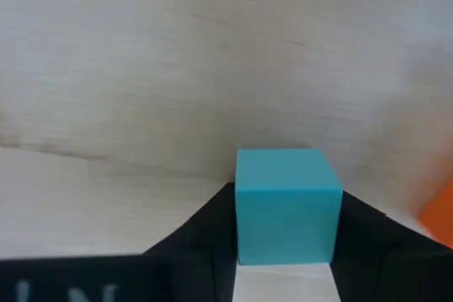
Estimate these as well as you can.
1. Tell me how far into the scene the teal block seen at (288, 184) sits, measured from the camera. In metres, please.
0.079 m.
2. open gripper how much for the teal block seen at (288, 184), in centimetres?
Somewhere near 3.0 cm.
